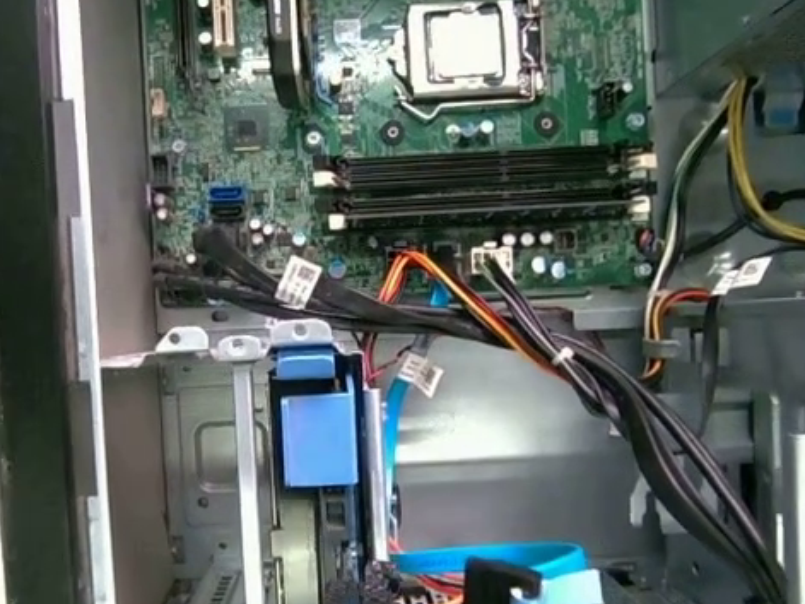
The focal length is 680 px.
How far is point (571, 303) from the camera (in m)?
0.336
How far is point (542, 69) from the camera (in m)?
0.324
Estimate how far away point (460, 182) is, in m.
0.322
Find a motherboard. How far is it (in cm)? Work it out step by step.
Location: (370, 91)
Edge pixels: (149, 107), (646, 107)
Size in the image = 646 - 149 = 497 px
Physical size: about 24.2 cm
Depth = focal length * physical size / size in the image = 680 * 24.2 / 497 = 33.1 cm
